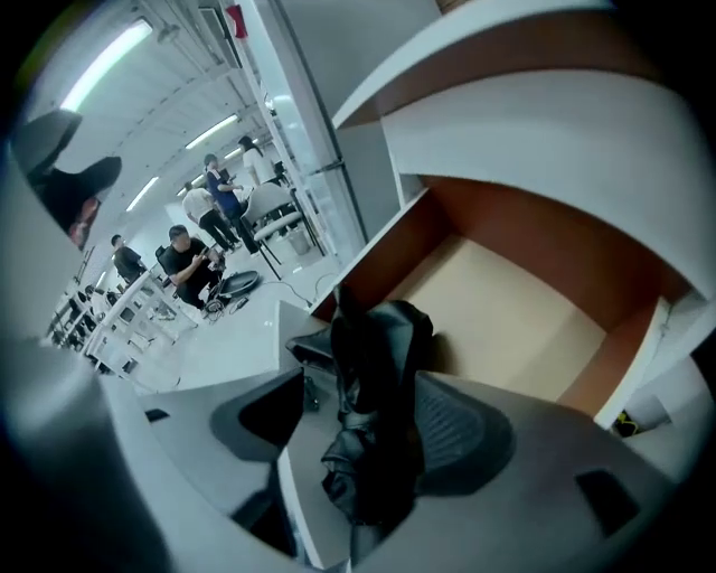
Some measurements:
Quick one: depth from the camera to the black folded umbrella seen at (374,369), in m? 0.14 meters, roughly.
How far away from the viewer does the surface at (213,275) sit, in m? It's 1.76 meters away.
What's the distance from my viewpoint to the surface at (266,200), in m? Close to 1.38 meters.
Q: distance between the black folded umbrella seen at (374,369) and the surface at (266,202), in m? roughly 1.76 meters
